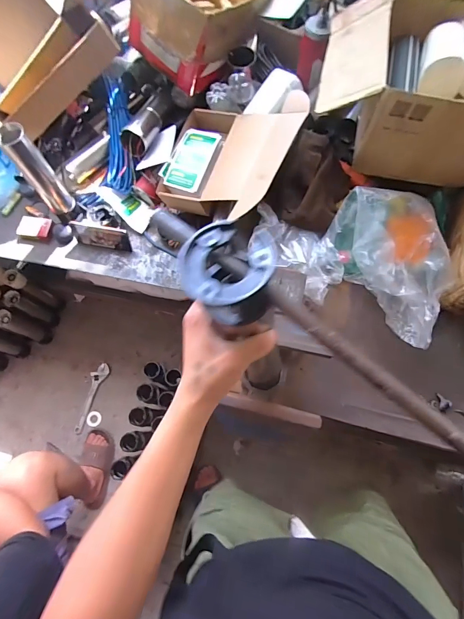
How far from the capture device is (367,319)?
0.748m

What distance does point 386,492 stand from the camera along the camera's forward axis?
1219mm

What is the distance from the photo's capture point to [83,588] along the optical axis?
0.294 meters

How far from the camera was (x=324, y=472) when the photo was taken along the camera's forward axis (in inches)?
50.12

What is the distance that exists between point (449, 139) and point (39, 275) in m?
1.477

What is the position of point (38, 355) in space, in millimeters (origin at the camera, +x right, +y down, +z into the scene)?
(-872, 207, 1507)

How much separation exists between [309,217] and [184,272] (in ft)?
1.828

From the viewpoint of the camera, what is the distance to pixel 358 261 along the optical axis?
708 millimetres

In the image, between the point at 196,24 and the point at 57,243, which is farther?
the point at 57,243

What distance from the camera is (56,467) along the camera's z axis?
3.172ft

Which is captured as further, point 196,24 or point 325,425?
point 325,425

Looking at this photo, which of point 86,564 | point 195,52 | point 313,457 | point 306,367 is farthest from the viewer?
point 313,457

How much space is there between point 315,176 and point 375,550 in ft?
2.322

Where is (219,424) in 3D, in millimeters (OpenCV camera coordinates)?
(-48, 451, 1312)

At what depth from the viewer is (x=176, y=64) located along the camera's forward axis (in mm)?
888

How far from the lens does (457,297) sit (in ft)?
2.248

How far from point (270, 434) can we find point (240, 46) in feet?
4.179

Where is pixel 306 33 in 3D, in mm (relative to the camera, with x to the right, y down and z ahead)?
(186, -682, 829)

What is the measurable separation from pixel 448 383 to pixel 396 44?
76.8cm

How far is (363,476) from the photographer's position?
4.163ft

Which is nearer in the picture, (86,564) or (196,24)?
(86,564)

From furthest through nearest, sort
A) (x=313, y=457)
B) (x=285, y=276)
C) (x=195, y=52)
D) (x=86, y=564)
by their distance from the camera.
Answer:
(x=313, y=457) → (x=195, y=52) → (x=285, y=276) → (x=86, y=564)

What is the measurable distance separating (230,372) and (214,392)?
2.7 centimetres
